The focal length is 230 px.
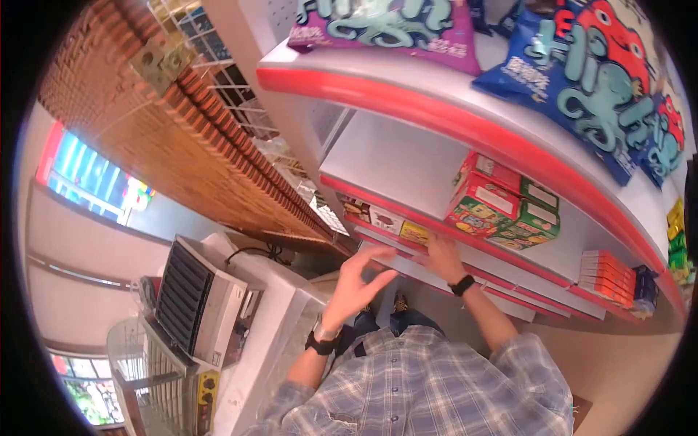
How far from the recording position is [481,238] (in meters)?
0.40

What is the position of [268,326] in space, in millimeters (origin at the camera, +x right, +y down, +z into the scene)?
(-308, 381, 623)

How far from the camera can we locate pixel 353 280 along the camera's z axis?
1.134 feet

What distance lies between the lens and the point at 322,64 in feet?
0.63

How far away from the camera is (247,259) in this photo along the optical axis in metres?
0.68

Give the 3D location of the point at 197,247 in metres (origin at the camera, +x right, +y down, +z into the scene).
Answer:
(-0.657, 0.145, 0.711)

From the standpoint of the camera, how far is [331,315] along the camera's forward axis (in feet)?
1.15

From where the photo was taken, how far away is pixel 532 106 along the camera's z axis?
0.485 feet

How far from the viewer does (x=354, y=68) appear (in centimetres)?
18.3

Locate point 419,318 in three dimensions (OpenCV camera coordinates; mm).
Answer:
(207, 382, 716)

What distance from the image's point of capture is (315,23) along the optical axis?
0.484 feet

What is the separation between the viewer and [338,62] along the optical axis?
188 mm
